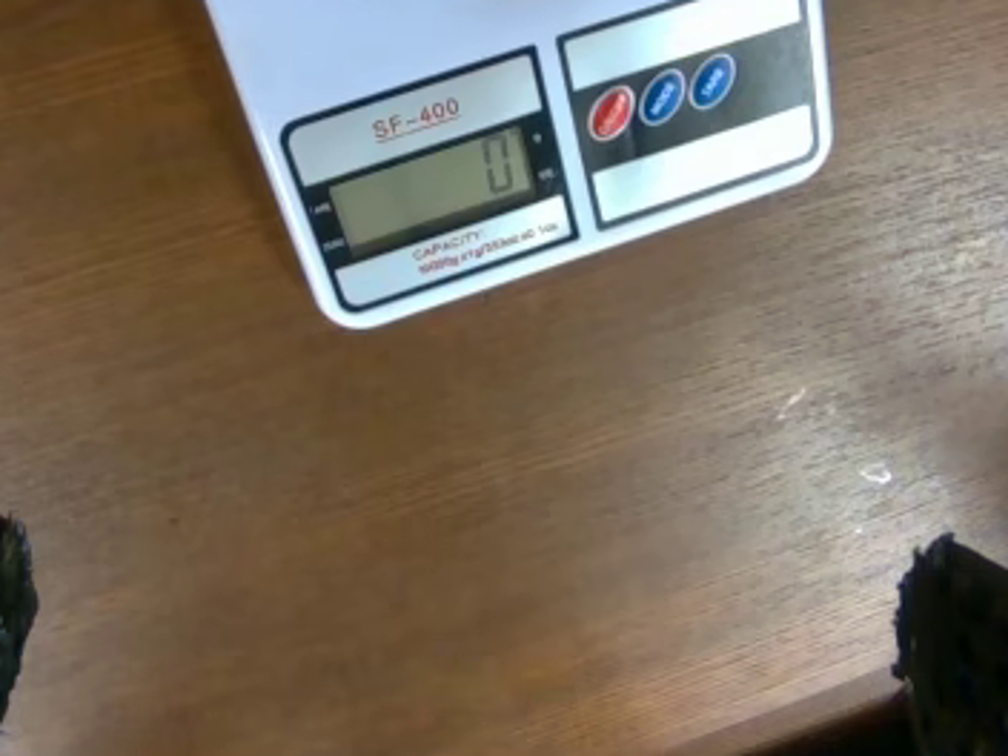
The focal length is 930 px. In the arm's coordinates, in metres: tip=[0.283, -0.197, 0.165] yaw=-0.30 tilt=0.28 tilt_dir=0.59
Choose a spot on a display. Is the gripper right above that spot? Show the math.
Display: pixel (413, 199)
Where the gripper would land: (372, 243)
Offset right in the image ≈ 0.011 m
Offset up in the image ≈ 0.013 m
Image right, in the arm's axes = (cos(yaw), sin(yaw)) = (cos(-0.30), sin(-0.30)) = (0.955, -0.296)
Image up, in the arm's axes = (-sin(yaw), cos(yaw)) = (0.296, 0.955)
Move = offset right × image right + offset up × image up = 0.011 × (0.955, -0.296) + 0.013 × (0.296, 0.955) = (0.014, 0.009) m
New position = tip + move = (0.283, -0.197) + (0.014, 0.009) = (0.297, -0.188) m
Length of the move = √(0.014² + 0.009²) = 0.017 m
Lined up (within 0.02 m)? 0.017 < 0.02, so yes
